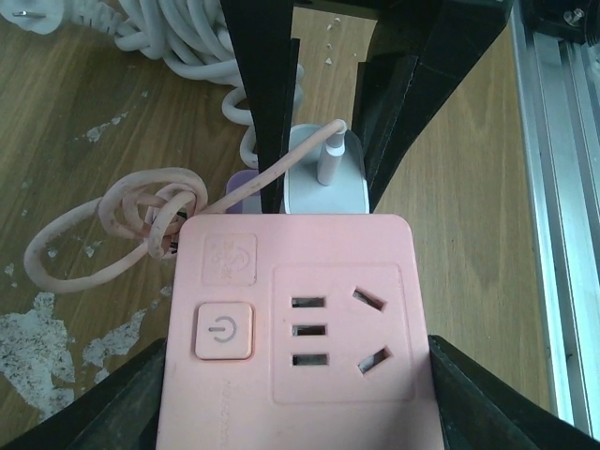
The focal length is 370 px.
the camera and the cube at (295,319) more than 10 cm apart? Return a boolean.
false
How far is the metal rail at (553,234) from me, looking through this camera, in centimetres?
roughly 22.6 cm
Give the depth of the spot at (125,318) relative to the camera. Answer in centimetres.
roughly 16.6 cm
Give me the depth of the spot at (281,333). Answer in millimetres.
roughly 81 mm
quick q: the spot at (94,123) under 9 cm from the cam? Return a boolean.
false
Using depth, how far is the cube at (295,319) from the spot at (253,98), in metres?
roughly 0.060 m
